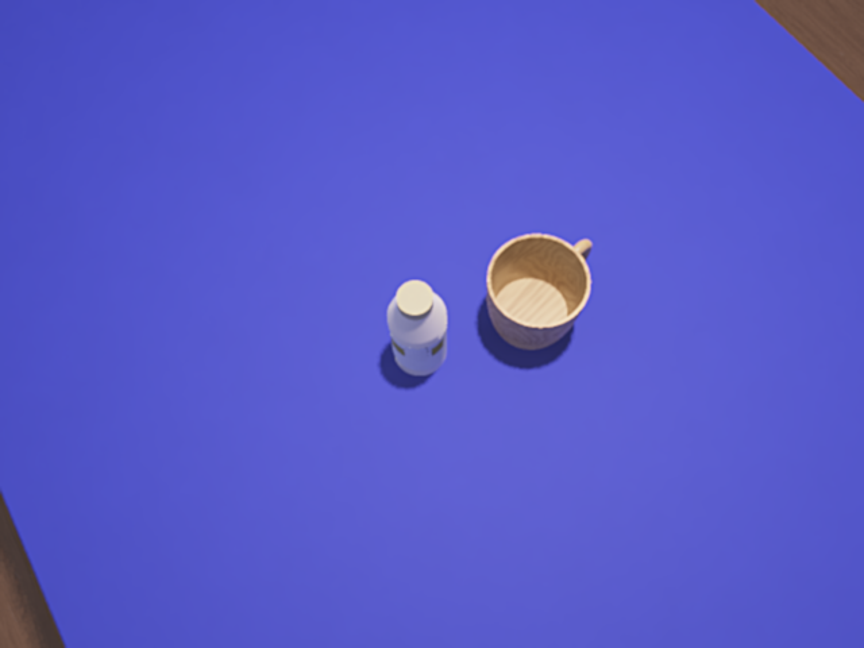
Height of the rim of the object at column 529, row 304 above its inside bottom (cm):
7.4
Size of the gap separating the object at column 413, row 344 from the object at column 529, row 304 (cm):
4.3
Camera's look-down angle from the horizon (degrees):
68
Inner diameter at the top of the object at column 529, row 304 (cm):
8.6
